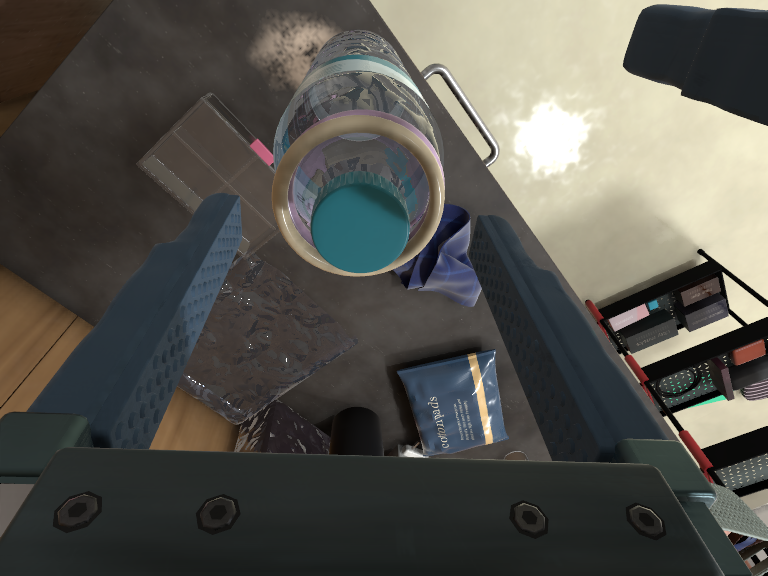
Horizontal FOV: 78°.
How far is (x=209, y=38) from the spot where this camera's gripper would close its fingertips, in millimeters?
334

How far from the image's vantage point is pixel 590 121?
3.770 ft

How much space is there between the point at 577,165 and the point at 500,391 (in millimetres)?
795

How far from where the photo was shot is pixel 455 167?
0.474 metres

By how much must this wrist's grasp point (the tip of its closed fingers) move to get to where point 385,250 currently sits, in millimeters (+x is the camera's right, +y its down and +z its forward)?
(9, 8, 0)

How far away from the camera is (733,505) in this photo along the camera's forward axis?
0.746 metres

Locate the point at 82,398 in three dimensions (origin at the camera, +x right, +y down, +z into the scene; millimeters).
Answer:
(-50, 18, 78)

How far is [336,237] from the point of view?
0.163 metres

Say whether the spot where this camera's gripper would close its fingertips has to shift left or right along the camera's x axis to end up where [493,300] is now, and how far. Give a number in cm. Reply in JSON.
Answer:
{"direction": "right", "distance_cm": 4.2}

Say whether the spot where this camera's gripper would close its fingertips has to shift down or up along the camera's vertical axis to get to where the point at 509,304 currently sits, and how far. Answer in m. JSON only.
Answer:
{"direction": "down", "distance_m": 0.026}

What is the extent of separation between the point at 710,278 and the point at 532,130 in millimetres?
653

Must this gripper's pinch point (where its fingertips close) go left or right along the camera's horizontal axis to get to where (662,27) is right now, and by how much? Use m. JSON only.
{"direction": "right", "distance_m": 0.080}

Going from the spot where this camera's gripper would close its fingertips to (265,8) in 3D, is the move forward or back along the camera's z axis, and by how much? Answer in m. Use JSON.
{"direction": "forward", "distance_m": 0.226}

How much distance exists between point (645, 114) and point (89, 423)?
1344 mm

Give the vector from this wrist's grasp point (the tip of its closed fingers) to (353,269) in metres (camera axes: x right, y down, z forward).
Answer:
(-0.002, 0.015, 0.004)

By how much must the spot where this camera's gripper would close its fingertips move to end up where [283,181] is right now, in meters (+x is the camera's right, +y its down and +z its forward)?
(-0.029, -0.018, 0.008)

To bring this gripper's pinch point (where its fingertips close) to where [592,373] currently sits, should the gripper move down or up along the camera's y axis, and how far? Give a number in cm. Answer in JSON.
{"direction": "down", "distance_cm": 3.9}

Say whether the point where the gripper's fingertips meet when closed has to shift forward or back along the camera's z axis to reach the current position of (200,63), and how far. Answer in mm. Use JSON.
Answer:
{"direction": "forward", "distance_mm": 246}

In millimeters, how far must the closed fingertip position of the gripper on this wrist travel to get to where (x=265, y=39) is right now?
318

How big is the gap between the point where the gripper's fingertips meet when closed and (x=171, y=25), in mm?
347
